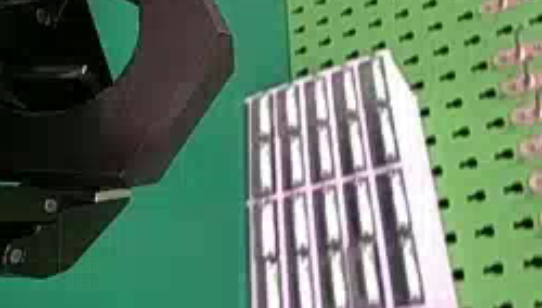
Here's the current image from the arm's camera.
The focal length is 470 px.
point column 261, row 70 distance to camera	0.774 meters
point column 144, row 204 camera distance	0.474 meters
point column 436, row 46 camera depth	0.732 meters
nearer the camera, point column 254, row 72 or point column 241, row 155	Point column 241, row 155
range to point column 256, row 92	0.738 meters
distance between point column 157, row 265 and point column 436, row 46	0.540 meters
